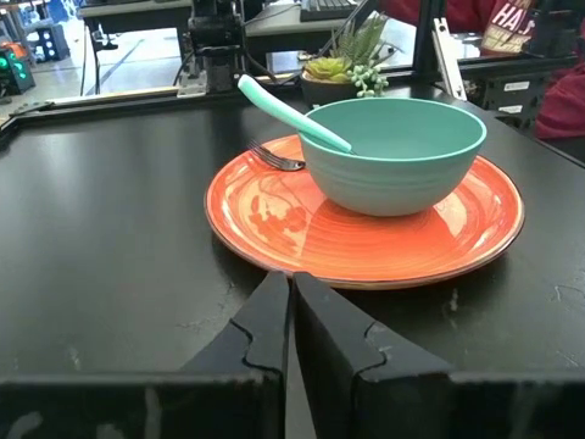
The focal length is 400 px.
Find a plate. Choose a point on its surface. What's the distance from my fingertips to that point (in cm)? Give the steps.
Where the fingertips would meet: at (292, 292), depth ≈ 11.0 cm
Plate: at (277, 220), depth ≈ 34.9 cm
Ahead = object depth - fingertip depth = 34.9 - 11.0 = 23.9 cm
Right of the fingertips ≈ 0.9 cm
Down from the fingertips ≈ -2.2 cm
Distance = √(ahead² + right² + down²) = √(23.9² + 0.9² + (-2.2)²) = 24.0 cm
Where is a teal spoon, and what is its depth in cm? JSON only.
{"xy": [288, 109], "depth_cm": 31.7}
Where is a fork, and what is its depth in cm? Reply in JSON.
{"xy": [287, 165], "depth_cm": 42.1}
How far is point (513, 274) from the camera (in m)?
0.287
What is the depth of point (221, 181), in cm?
38.7
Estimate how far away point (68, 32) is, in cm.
527.5
